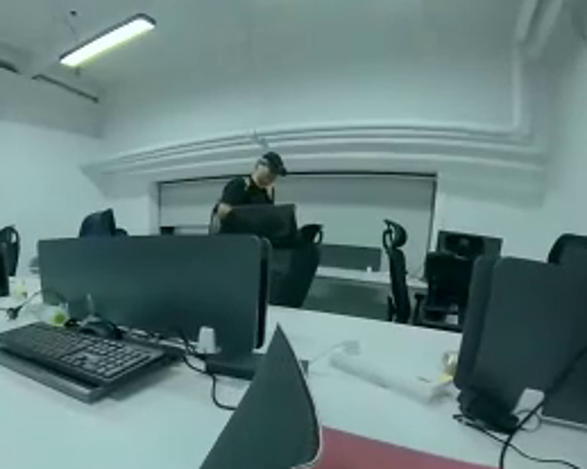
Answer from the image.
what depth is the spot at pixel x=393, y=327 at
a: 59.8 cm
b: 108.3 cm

b: 108.3 cm

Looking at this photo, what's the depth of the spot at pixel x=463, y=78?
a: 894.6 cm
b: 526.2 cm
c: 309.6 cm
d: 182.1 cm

c: 309.6 cm

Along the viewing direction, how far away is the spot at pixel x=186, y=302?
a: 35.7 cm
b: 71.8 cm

b: 71.8 cm

